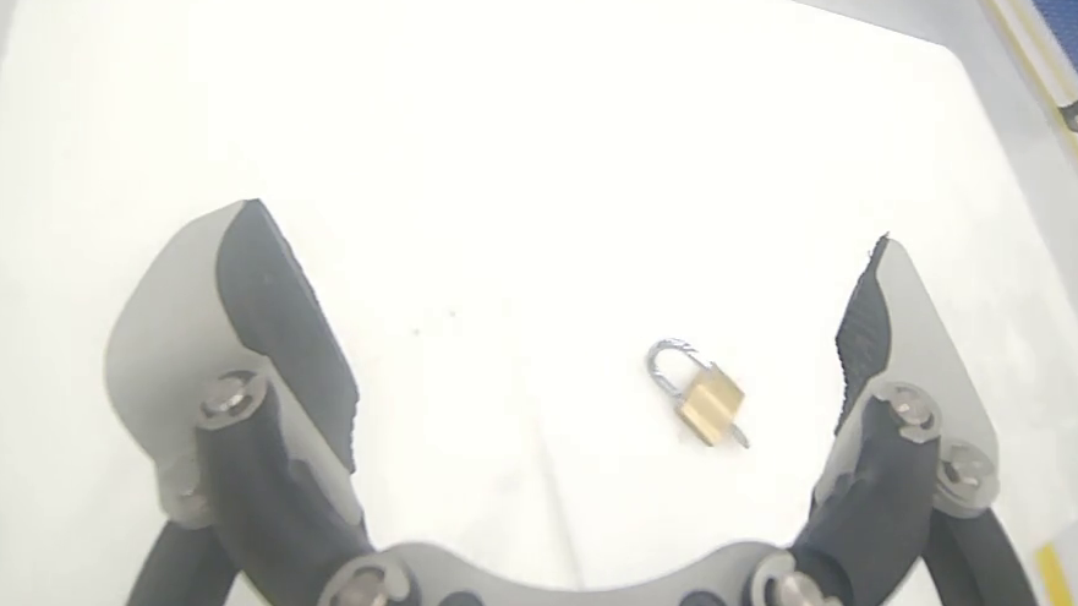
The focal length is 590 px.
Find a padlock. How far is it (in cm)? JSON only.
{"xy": [709, 405], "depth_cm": 38.9}
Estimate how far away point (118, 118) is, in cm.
29.7
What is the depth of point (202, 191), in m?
0.303
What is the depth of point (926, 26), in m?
2.446
